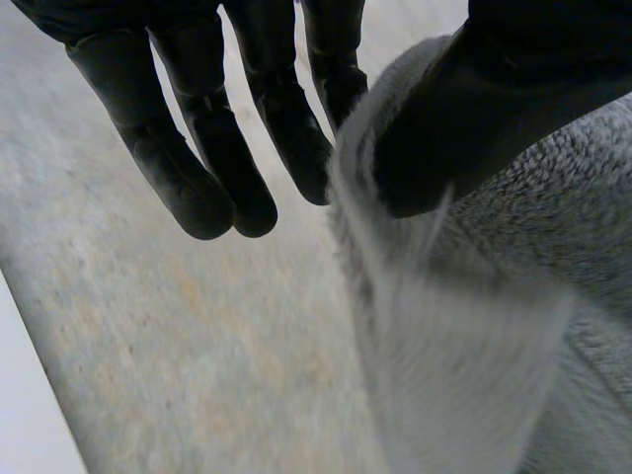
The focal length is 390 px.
point (x=87, y=287) z-depth:
55.0 cm
true distance point (x=8, y=199) to point (x=87, y=287):
18.8 cm
lens-to-point (x=59, y=448) distance:
50.3 cm
estimated depth of point (x=223, y=385):
52.1 cm
range to point (x=8, y=199):
57.5 cm
distance point (x=223, y=317) to point (x=86, y=455):
25.0 cm
point (x=94, y=436) to point (x=59, y=448) straight line:
4.3 cm
measured depth of point (x=94, y=436):
51.0 cm
